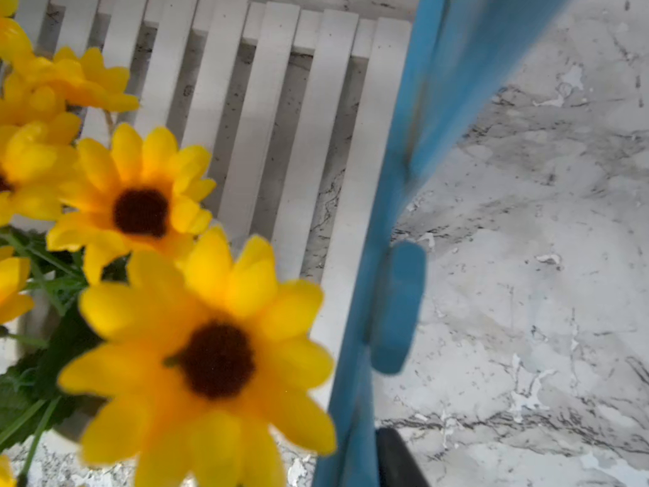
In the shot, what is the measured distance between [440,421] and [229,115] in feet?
0.638

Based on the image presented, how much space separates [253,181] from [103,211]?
0.113m

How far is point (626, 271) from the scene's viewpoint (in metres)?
0.225

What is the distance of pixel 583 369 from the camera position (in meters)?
0.226

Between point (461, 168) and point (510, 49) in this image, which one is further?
point (461, 168)

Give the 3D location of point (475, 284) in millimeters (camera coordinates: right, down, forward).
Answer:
(79, 19, 231)

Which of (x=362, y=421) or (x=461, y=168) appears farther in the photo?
(x=461, y=168)

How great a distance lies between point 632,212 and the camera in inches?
8.91

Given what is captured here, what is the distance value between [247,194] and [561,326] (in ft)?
0.574

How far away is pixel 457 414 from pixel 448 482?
0.032 m

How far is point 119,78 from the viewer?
14.4 centimetres

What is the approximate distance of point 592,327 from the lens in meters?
0.226

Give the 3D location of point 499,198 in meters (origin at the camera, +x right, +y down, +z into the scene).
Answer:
(0.093, -0.023, 0.232)

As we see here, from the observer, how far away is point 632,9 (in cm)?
23.0

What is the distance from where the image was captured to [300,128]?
0.741 ft

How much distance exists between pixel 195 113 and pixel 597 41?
22.3cm

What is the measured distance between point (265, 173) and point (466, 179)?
10.9cm

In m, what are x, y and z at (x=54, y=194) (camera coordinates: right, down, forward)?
(-0.073, -0.012, 0.109)

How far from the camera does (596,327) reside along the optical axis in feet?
0.741

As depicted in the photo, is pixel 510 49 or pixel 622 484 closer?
pixel 510 49

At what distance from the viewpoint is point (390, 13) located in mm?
240
